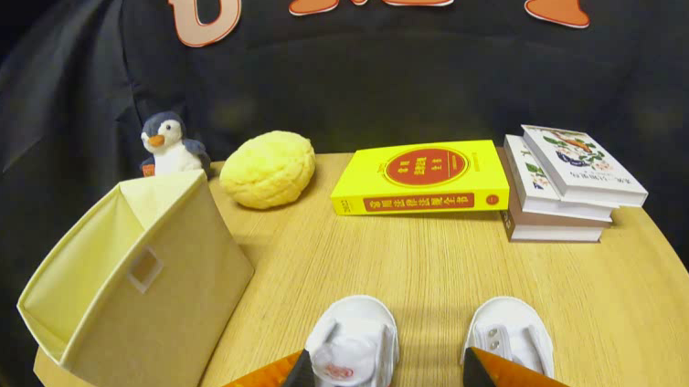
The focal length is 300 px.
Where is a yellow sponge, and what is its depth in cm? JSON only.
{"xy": [267, 168], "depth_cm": 42.5}
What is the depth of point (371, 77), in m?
0.560
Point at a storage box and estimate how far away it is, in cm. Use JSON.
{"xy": [147, 306], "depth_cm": 18.4}
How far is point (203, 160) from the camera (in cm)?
54.0
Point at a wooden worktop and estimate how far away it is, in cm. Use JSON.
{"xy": [421, 268], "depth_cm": 36.1}
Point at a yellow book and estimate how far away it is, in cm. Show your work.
Position in the image: (421, 176)
Edge pixels: (339, 180), (506, 174)
Apparent size = √((506 − 339)² + (180 − 174)²) = 167 px
True size ≈ 25.6 cm
Distance = focal length × true size / apparent size = 300 × 25.6 / 167 = 46.0 cm
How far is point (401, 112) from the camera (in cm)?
61.1
